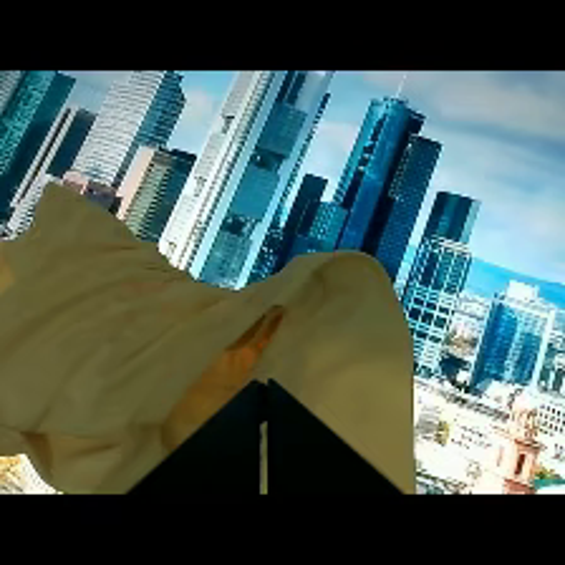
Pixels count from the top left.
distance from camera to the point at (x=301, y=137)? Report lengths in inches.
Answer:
24.5 inches
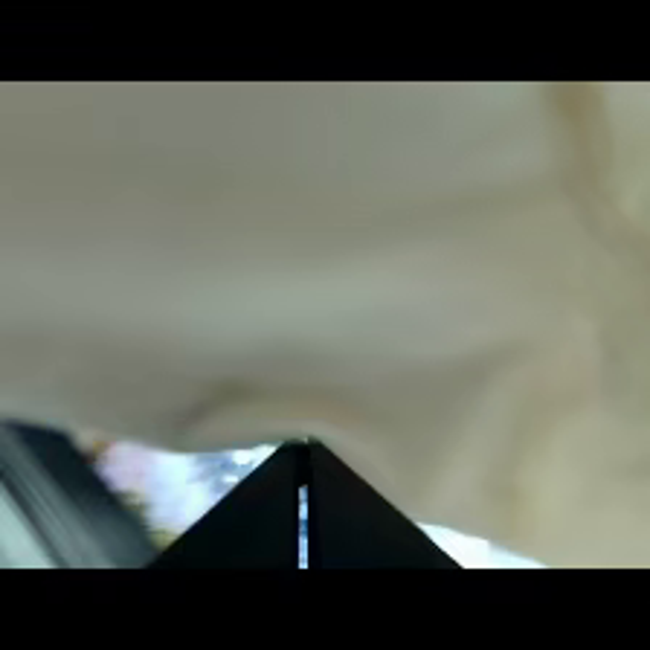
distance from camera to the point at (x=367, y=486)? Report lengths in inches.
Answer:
5.2 inches
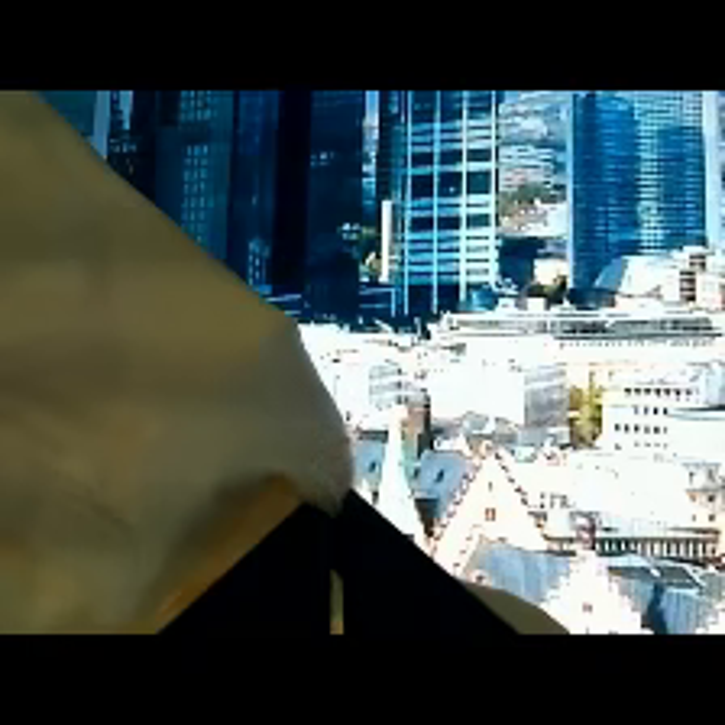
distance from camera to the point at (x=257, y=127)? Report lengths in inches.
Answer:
15.1 inches
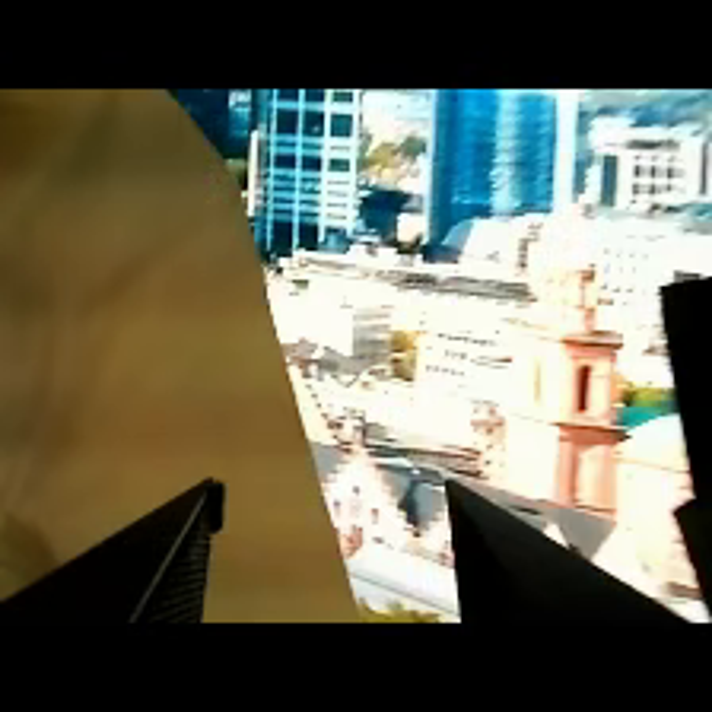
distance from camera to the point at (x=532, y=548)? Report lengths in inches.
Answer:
4.8 inches
